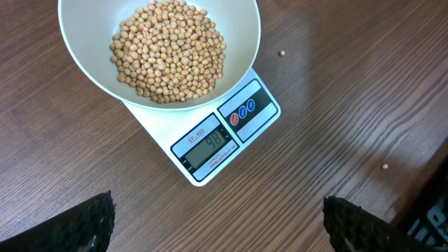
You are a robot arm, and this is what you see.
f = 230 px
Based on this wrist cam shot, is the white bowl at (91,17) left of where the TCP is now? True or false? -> True
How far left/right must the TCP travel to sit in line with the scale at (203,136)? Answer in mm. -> 25 left
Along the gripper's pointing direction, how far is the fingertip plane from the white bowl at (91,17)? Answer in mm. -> 158
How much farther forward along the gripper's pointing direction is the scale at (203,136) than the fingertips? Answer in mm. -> 167
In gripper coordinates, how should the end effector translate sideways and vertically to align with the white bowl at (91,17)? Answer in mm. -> 122 left / 71 up
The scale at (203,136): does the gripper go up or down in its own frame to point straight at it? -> down
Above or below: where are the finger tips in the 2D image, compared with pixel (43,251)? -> Above
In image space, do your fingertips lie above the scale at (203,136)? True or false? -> False
